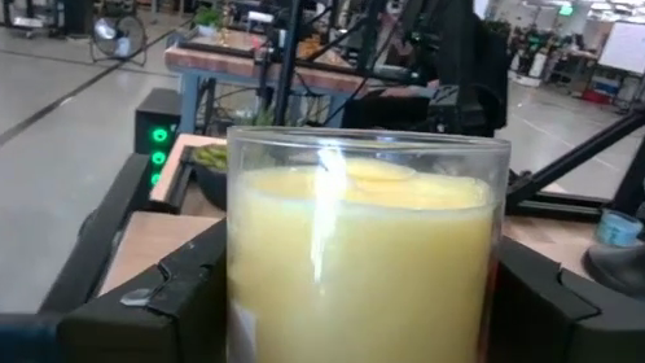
Need depth of the spot at (178, 235) from the camera. No need to be exact. 206 mm.
Need depth of the spot at (479, 256) from the camera. No need to be exact. 76 mm.
Need depth of the spot at (571, 26) from the camera. No need to be exact. 5148 mm.
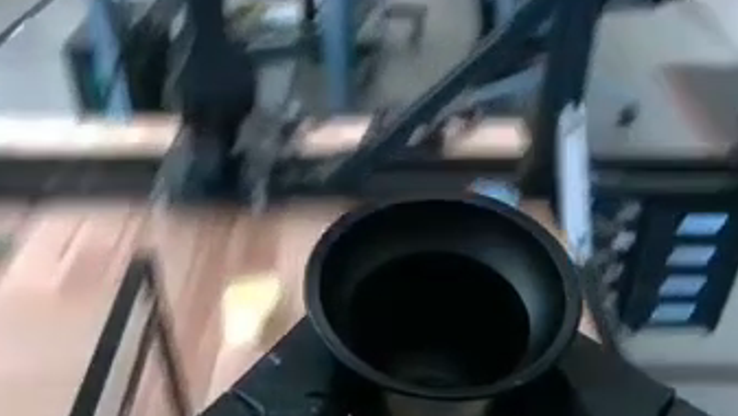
Need depth of the spot at (353, 154) from the camera. No need to be exact. 755 mm.
Need depth of the spot at (728, 73) from the camera. No need to be exact. 3093 mm.
Need depth of the spot at (612, 121) from the camera. No need to be exact. 2733 mm.
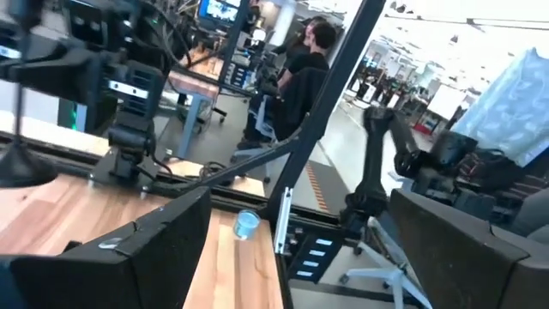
Need depth of the spot at (51, 57) from the camera. No need to be exact. 283 mm.
Need depth of the spot at (361, 85) from the camera. No need to be exact. 5074 mm.
Need depth of the spot at (126, 141) from the camera. No need to be exact. 556 mm.
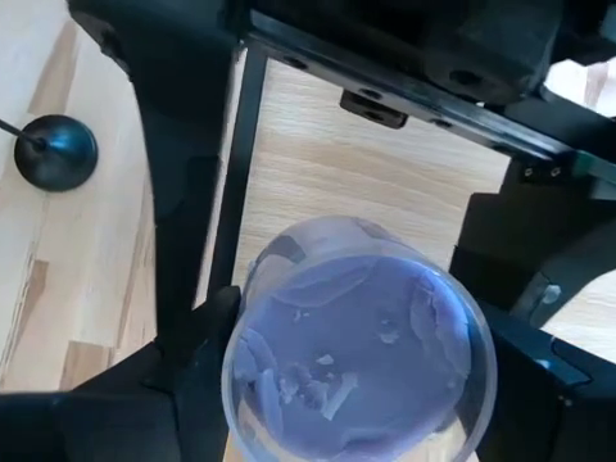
Need depth of the spot at (231, 379) from the camera. No need to be exact. 79 mm.
Need depth of the spot at (571, 390) from the camera. No need to be exact. 58 mm.
Need depth of the spot at (245, 335) from the camera. No need to be exact. 78 mm.
